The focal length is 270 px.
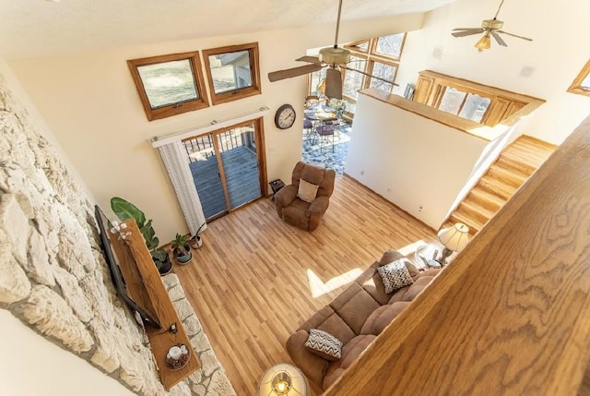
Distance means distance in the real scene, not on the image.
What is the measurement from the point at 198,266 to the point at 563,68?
702cm

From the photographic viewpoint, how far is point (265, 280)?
4.21 meters

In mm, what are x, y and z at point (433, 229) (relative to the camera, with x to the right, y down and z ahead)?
(2565, 579, 5000)

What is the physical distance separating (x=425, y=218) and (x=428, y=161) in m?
1.12

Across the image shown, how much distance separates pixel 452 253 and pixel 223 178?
3.77 meters

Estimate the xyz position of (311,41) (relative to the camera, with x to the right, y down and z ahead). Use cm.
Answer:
(25, -248, 427)

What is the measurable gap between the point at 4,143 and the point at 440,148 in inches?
190

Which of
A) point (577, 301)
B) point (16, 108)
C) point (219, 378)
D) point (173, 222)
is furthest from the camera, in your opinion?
point (173, 222)

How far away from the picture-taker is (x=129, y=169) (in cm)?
364

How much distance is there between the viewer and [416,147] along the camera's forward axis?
4.68 m

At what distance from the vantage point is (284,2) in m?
2.68

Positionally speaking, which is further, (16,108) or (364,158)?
(364,158)

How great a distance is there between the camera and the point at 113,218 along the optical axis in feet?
12.7

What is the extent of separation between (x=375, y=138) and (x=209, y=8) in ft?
12.2

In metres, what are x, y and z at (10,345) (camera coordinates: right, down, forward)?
(-0.69, 0.36, 0.66)

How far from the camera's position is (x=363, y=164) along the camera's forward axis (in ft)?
19.0

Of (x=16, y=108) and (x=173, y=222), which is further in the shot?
(x=173, y=222)

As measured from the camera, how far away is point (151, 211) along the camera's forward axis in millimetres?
4184

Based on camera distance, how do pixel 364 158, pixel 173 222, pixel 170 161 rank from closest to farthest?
pixel 170 161, pixel 173 222, pixel 364 158

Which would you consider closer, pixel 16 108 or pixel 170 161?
pixel 16 108

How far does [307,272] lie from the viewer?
4.31 m

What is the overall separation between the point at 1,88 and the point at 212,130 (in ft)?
7.98

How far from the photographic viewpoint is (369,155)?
18.3 feet
